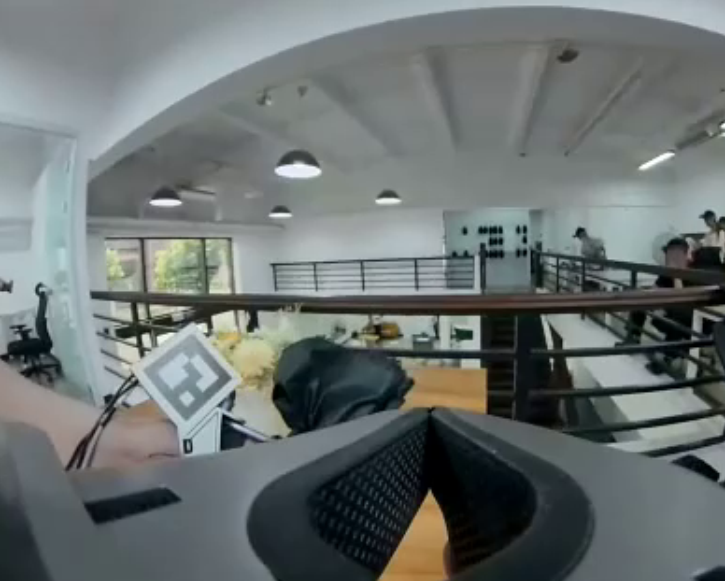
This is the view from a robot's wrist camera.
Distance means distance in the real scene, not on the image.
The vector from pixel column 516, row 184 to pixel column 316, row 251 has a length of 17.7 ft.
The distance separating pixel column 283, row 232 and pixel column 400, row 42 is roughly 24.0 ft.
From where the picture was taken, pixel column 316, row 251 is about 25.5 ft away.
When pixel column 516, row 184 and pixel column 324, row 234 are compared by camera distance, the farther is pixel column 324, row 234.
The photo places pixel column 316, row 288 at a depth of 26.0 ft.
